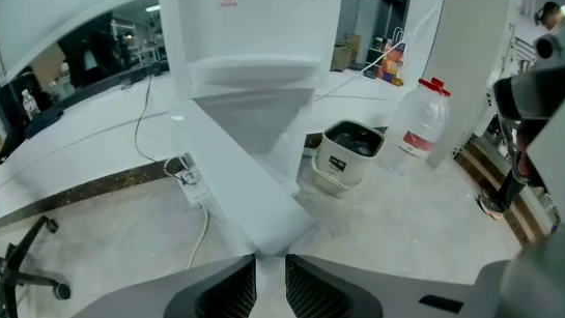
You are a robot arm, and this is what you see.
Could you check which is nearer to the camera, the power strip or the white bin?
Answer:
The white bin is nearer.
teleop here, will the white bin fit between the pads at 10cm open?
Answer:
no
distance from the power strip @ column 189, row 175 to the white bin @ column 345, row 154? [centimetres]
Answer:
Approximately 58.5cm.
